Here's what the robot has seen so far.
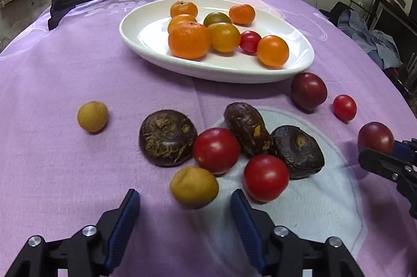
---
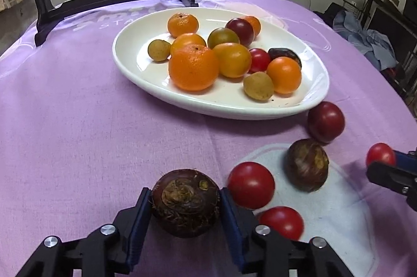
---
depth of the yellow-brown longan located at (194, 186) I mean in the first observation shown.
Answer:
107 millimeters.
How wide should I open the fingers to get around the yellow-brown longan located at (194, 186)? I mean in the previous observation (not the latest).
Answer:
Around 26 millimeters, I'd say.
